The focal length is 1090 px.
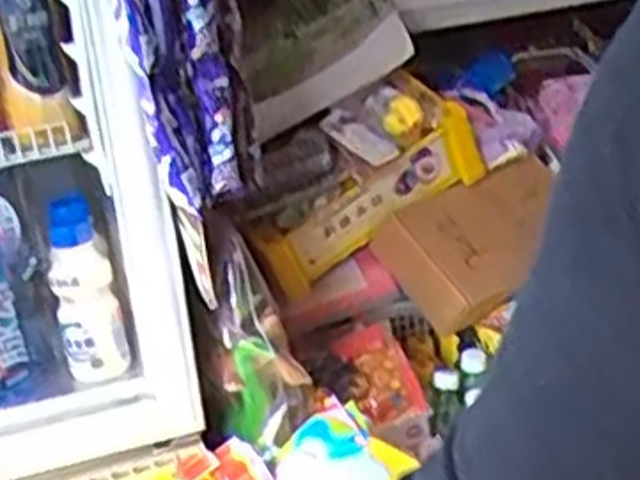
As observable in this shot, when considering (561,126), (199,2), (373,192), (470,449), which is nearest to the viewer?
(470,449)

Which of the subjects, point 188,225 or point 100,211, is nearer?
point 188,225

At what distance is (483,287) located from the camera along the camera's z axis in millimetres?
1242

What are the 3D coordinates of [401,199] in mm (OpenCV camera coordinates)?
(95, -48, 1267)

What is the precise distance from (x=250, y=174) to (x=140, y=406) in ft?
0.80

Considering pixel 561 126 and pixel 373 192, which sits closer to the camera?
pixel 373 192

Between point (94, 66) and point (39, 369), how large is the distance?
1.018 feet

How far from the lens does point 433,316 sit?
122.6 cm

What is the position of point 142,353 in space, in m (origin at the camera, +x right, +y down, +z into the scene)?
(-0.170, 0.109, 1.044)

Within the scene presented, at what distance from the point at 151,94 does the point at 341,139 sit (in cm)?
39.8

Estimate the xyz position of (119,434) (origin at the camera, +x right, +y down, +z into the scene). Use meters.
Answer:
(-0.187, 0.182, 1.017)

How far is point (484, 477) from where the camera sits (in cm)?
33.6

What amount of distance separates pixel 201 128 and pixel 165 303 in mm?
203

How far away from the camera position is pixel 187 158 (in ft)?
2.97

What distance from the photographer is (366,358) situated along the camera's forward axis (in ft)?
3.85

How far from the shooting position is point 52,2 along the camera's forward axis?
39.16 inches

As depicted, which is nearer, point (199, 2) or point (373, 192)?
point (199, 2)

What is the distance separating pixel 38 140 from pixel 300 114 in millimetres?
309

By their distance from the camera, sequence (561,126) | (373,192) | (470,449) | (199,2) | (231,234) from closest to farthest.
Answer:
1. (470,449)
2. (199,2)
3. (231,234)
4. (373,192)
5. (561,126)

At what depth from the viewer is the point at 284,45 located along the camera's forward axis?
1.30 meters

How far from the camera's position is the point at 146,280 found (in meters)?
1.05

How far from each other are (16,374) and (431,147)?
51.7 centimetres

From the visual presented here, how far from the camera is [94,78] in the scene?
959mm
